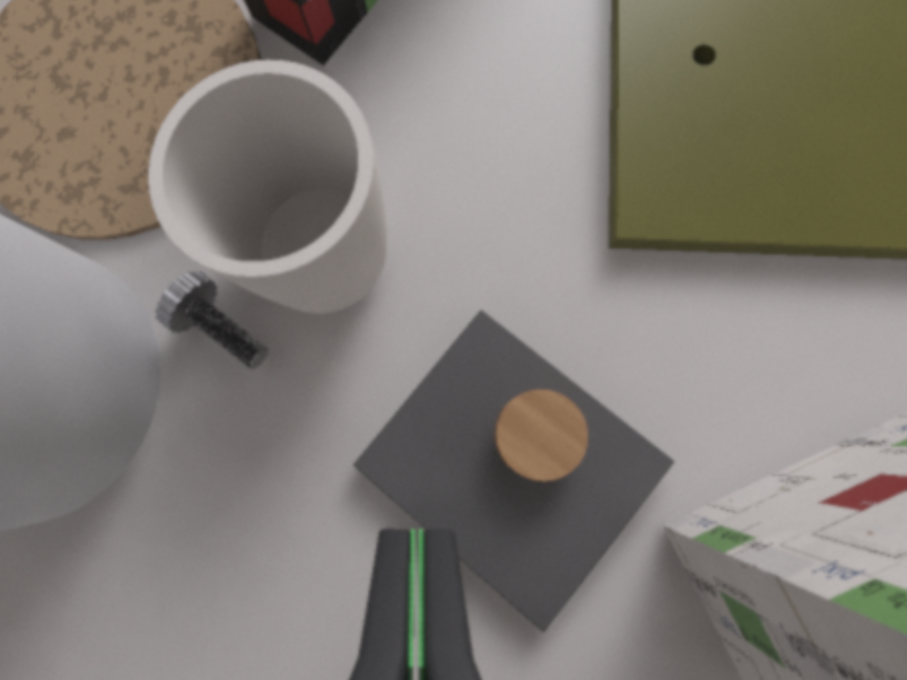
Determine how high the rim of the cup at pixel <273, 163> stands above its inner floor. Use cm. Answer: 5.7 centimetres
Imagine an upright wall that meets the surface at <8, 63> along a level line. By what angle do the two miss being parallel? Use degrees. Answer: 90 deg
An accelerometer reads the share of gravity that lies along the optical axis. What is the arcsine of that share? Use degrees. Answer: 81 deg
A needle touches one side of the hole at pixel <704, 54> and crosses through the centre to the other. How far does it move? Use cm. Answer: 0.7 centimetres
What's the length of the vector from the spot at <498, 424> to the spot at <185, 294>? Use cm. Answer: 9.4 centimetres
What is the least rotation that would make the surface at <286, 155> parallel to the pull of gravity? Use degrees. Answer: 4 deg
